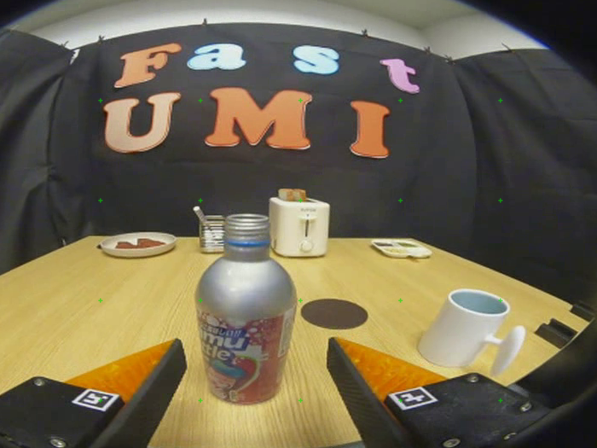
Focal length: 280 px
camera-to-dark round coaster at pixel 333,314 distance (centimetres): 35.3
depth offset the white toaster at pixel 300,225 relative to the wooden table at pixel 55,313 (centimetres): 36.2
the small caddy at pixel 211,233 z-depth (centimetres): 62.5
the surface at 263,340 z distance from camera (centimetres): 16.1
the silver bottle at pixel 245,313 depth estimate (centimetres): 15.2
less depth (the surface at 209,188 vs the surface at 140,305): surface at 140,305
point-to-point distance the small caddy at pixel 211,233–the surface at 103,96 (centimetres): 66.9
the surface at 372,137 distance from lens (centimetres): 81.5
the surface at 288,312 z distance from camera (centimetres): 17.0
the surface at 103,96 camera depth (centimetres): 66.4
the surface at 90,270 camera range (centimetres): 44.6
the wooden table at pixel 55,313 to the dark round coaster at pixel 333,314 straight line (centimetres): 39.9
